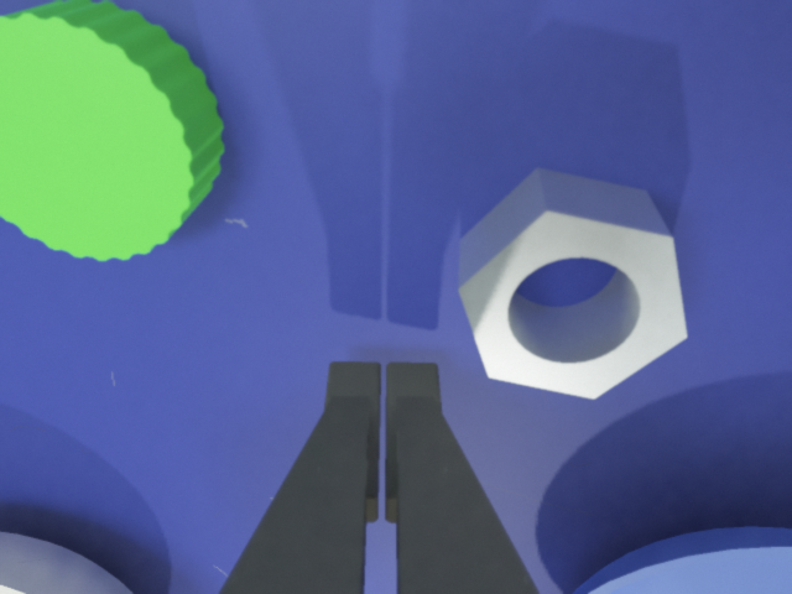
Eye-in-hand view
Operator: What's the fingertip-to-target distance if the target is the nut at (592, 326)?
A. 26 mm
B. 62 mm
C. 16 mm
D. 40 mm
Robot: D. 40 mm
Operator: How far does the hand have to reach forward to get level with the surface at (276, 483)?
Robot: 9 mm
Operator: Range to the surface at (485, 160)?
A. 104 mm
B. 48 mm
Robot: A. 104 mm
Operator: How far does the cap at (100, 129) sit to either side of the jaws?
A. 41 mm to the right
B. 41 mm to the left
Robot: B. 41 mm to the left
